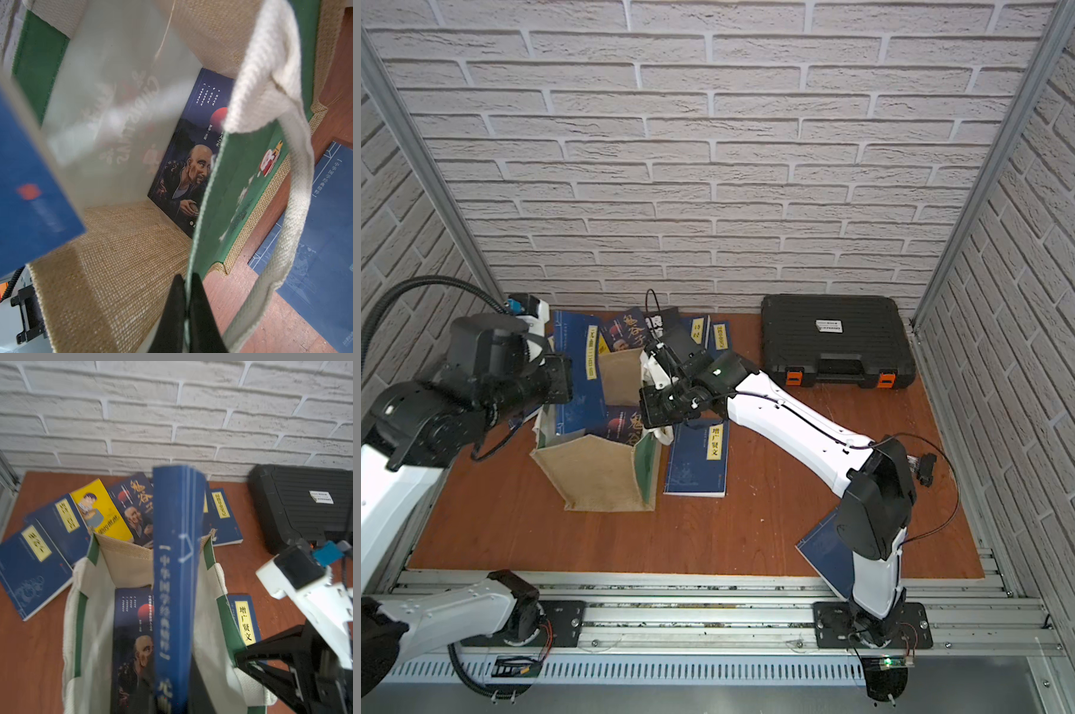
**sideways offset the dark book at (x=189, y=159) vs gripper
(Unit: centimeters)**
left by 0.5

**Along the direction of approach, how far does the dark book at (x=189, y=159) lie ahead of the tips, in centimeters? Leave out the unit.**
22.7

